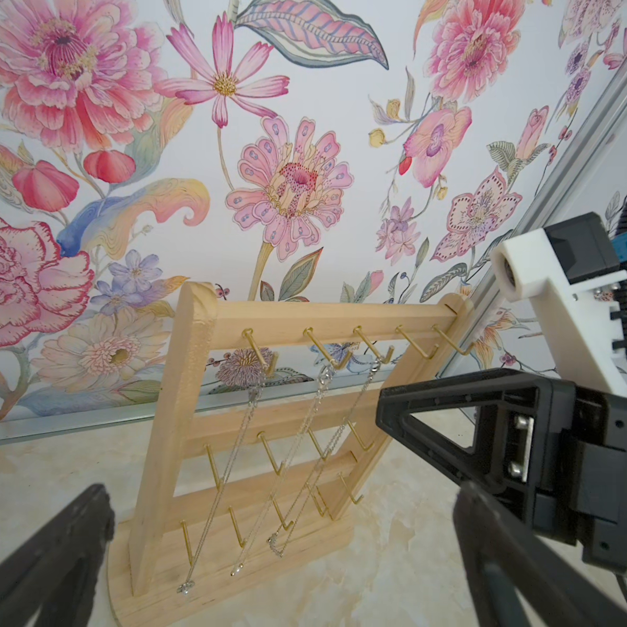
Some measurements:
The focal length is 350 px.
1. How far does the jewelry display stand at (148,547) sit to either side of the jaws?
9.7 cm left.
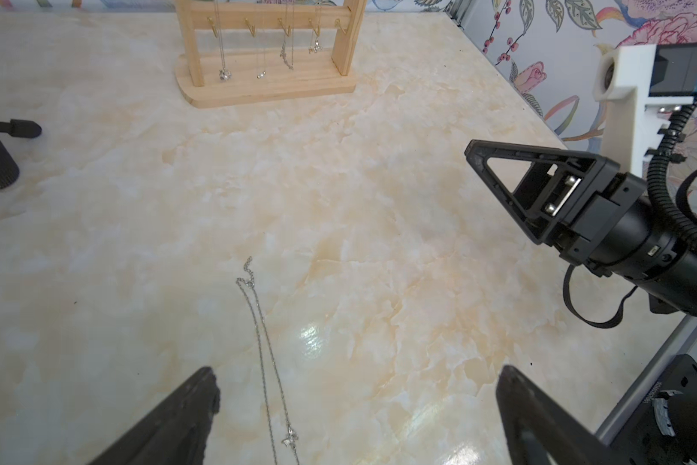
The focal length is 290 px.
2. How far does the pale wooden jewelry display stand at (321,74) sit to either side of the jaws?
5.7 cm left.
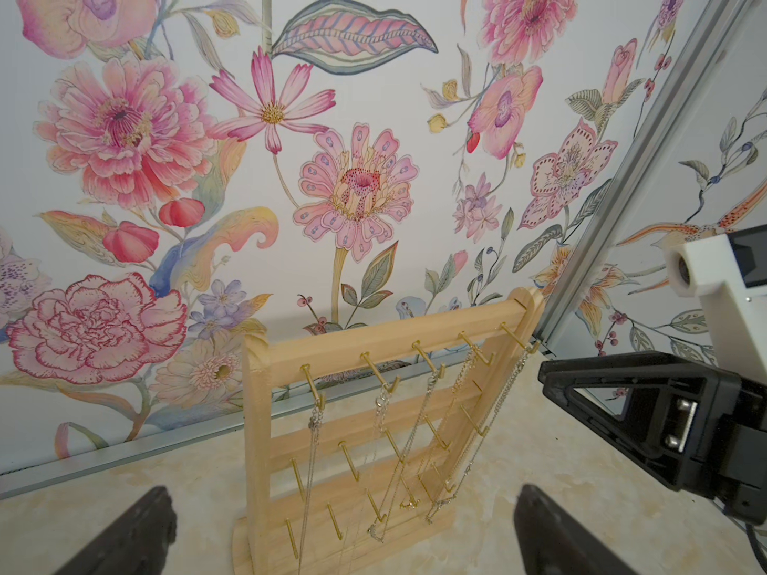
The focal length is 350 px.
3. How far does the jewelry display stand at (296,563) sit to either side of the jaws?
4.9 cm left.
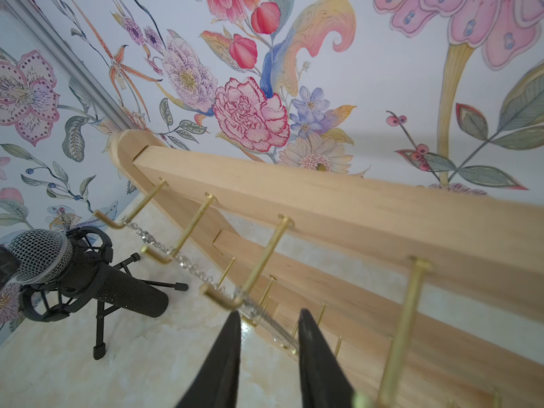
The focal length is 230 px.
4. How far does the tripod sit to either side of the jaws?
15.4 cm left.
